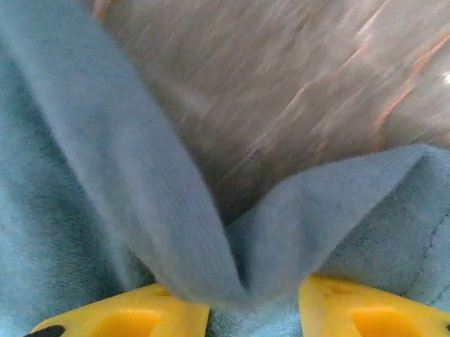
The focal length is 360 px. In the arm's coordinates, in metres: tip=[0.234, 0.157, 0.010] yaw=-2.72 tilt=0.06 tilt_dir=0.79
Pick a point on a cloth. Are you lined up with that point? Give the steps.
Cloth: pixel (85, 205)
Where the gripper would land: (253, 286)
Gap right in the image ≈ -0.035 m
Gap up in the image ≈ 0.029 m
Image right, in the arm's axes = (cos(yaw), sin(yaw)) = (cos(-2.72), sin(-2.72)) = (-0.912, -0.409)
Image up, in the arm's axes = (-sin(yaw), cos(yaw)) = (0.409, -0.912)
Move = gap right × image right + gap up × image up = -0.035 × (-0.912, -0.409) + 0.029 × (0.409, -0.912) = (0.044, -0.012) m
Target = tip + move = (0.234, 0.157) + (0.044, -0.012) = (0.278, 0.145) m
Length of the move = √(0.044² + (-0.012)²) = 0.046 m
Lined up (within 0.02 m)? 0.046 ≥ 0.02, so no
